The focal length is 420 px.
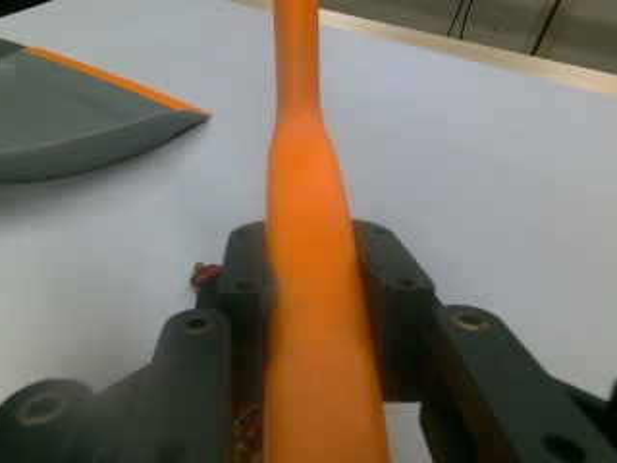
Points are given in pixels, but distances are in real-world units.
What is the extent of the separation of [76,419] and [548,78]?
1.444 feet

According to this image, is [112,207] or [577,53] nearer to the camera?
[112,207]

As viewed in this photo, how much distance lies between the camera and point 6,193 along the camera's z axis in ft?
0.657

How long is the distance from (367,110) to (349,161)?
0.060m

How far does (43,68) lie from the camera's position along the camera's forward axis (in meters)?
0.283

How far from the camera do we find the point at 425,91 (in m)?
0.310

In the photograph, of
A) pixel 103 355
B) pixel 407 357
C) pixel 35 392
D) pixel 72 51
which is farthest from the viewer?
pixel 72 51

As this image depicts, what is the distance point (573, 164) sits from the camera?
0.260 meters

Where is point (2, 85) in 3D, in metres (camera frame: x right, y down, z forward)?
(-0.211, -0.101, 0.269)

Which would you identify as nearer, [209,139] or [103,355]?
[103,355]

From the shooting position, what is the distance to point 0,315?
0.153 metres

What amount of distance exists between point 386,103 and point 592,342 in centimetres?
18.8

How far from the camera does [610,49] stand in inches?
47.76

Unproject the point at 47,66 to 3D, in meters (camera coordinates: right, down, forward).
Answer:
(-0.189, -0.119, 0.284)

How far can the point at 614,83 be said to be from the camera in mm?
387

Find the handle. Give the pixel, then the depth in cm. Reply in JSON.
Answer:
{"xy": [309, 174], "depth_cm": 9.4}

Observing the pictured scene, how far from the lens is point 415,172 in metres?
0.241

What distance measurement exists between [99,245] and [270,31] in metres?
0.272
